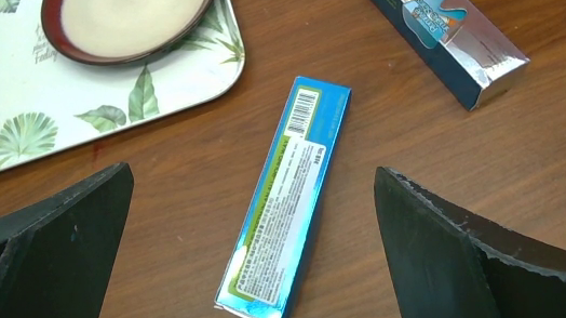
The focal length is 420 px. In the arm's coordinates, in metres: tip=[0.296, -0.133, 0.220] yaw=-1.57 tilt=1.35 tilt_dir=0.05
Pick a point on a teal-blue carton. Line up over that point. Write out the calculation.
Teal-blue carton: at (288, 201)
Going straight down, the gripper lands at: (309, 258)
Offset right in the image: about -0.012 m
Offset up in the image: about 0.038 m
Image right, in the arm's axes = (cos(yaw), sin(yaw)) = (cos(-1.57), sin(-1.57)) = (0.001, -1.000)
Image up, in the arm's axes = (-sin(yaw), cos(yaw)) = (1.000, 0.001)
Move = offset right * image right + offset up * image up = -0.012 * (0.001, -1.000) + 0.038 * (1.000, 0.001) = (0.038, 0.012) m
Target = tip + move = (0.296, -0.133) + (0.038, 0.012) = (0.334, -0.121) m
Length of the move = sqrt(0.038^2 + 0.012^2) = 0.040 m
Lined up before moving (within 0.02 m)? 0.040 >= 0.02, so no
